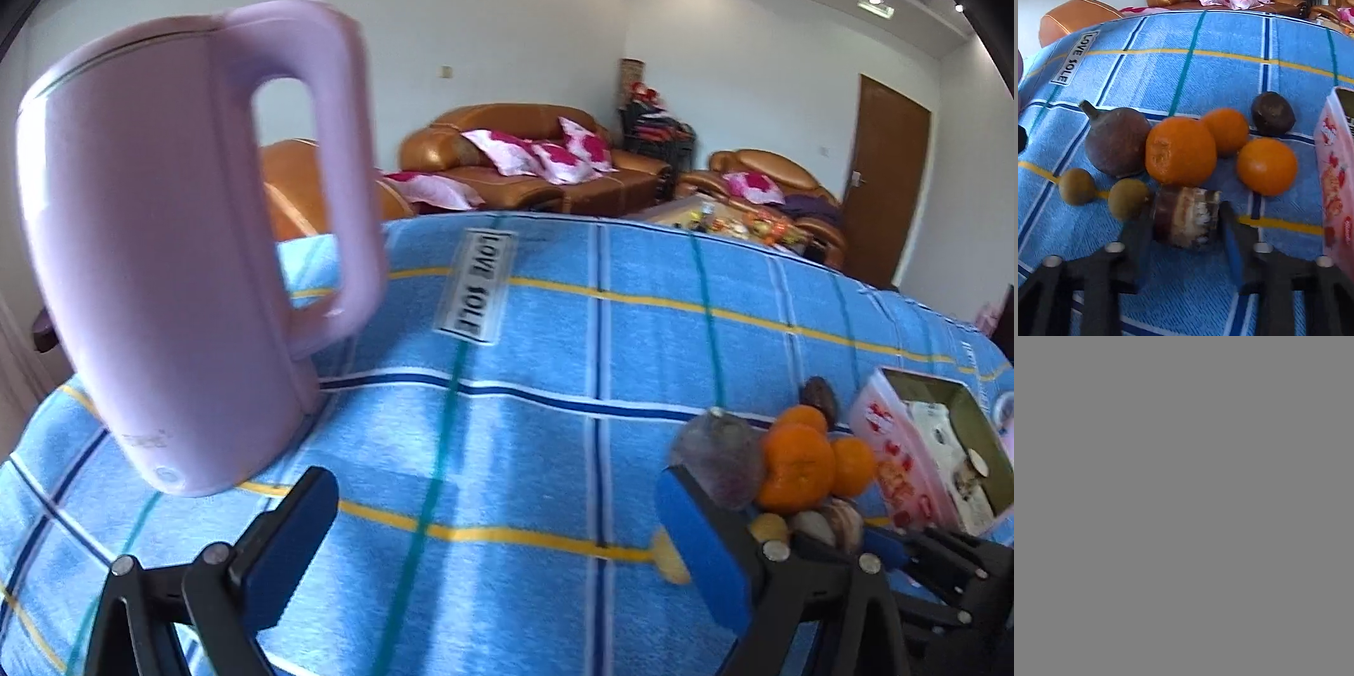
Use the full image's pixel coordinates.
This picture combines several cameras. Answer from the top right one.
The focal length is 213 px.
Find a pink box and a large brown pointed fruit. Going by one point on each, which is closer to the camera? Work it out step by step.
Pink box: pixel (1339, 190), depth ≈ 9.8 cm
Large brown pointed fruit: pixel (1118, 144), depth ≈ 12.7 cm
Compare the depths: 9.8 < 12.7
Closer: pink box
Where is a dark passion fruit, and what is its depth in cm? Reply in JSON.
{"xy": [1273, 113], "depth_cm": 15.1}
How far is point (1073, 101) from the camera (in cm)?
20.4
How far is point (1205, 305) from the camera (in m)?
0.09
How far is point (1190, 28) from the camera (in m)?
0.21
